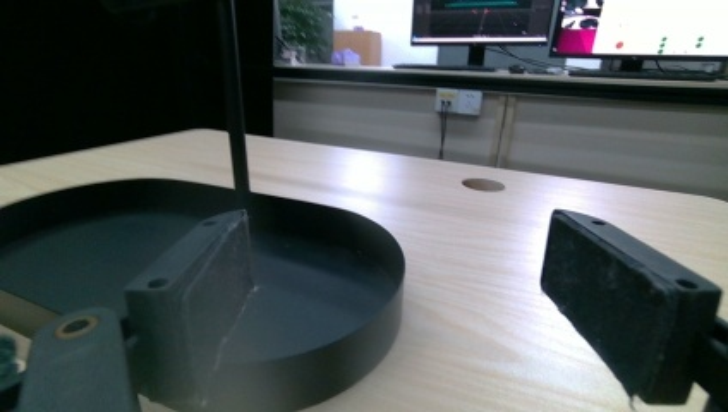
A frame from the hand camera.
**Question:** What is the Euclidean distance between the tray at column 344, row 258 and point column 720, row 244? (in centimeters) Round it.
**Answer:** 31 cm

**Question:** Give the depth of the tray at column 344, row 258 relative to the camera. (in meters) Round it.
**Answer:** 0.26 m

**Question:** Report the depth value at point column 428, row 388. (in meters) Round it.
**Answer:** 0.17 m

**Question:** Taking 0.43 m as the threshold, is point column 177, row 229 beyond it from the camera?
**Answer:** No

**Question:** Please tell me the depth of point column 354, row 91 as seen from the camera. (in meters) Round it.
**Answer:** 1.59 m

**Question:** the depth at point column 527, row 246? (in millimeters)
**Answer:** 296 mm

